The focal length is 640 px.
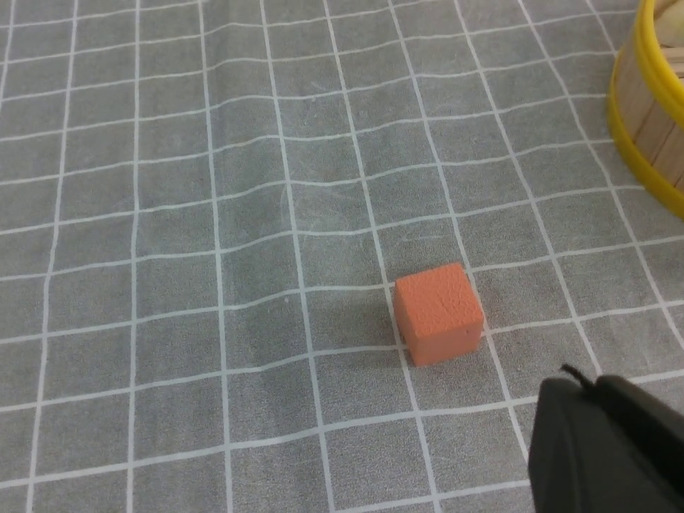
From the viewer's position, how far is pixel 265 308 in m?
0.355

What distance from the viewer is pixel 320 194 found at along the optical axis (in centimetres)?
39.7

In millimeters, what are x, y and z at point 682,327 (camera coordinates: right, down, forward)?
(178, 37, 341)

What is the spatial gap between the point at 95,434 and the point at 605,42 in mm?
417

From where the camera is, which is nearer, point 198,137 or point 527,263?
point 527,263

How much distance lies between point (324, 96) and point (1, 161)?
8.62 inches

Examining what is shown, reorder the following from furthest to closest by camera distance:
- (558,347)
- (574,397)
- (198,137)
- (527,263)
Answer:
(198,137) > (527,263) > (558,347) > (574,397)

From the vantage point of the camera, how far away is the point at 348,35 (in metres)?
0.477

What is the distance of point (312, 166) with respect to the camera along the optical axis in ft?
1.347

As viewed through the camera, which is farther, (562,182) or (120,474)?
(562,182)

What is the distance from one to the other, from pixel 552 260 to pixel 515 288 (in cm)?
2.9

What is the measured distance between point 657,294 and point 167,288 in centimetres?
27.1

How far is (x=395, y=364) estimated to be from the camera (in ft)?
1.099

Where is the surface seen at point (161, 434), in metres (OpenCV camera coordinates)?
(-0.091, 0.089, 0.321)

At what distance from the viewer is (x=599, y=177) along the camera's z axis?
0.396 meters

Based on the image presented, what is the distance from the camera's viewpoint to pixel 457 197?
392 millimetres

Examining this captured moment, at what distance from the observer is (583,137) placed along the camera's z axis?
1.358 feet

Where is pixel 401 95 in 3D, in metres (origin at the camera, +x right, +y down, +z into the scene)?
(0.040, -0.109, 0.440)

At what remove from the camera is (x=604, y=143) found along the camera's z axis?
41.1 centimetres

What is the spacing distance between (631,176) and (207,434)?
289 mm

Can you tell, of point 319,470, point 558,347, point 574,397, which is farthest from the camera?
point 558,347

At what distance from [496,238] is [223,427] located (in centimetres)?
18.5
